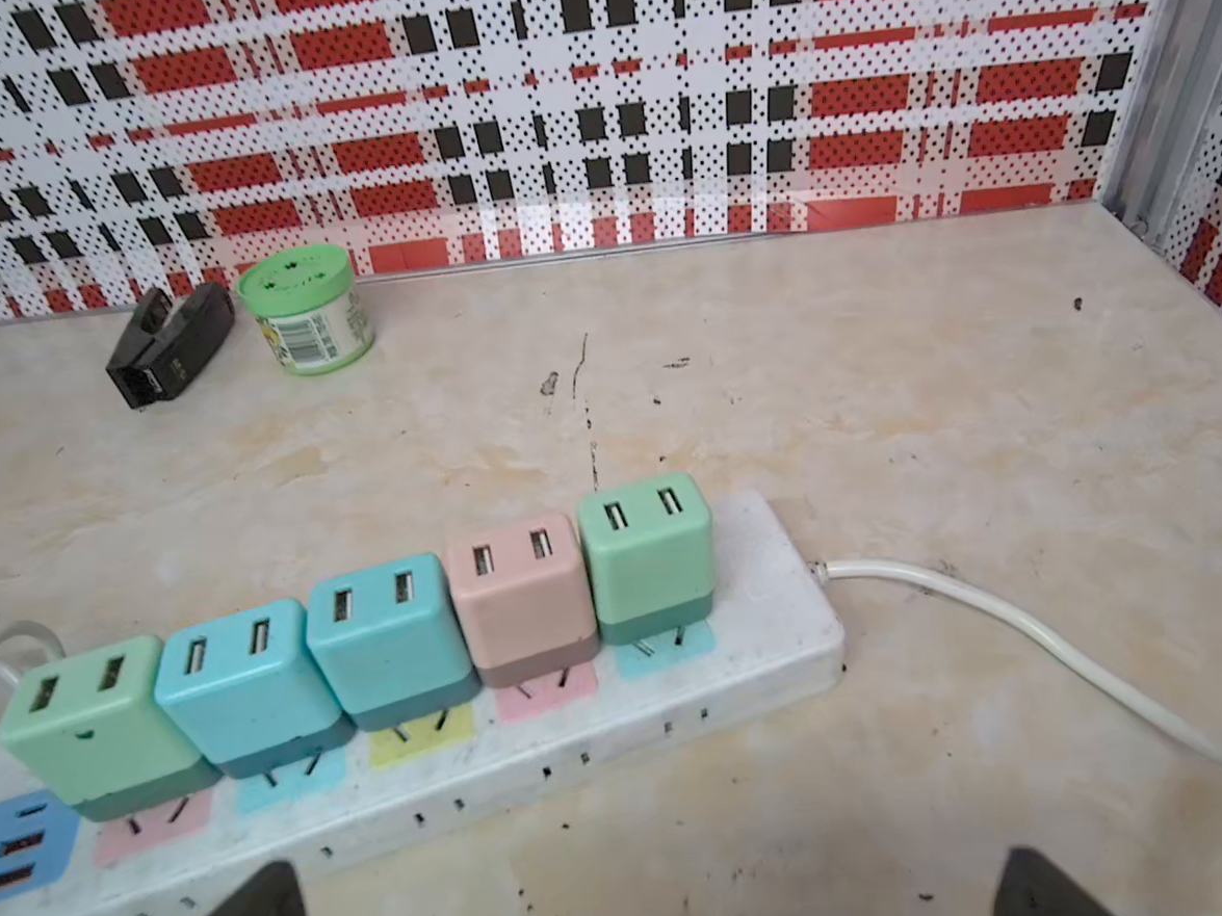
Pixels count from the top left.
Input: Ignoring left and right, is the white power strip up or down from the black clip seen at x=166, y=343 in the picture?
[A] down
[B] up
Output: A
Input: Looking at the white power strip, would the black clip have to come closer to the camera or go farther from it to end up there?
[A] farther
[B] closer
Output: B
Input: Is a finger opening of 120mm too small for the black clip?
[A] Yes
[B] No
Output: B
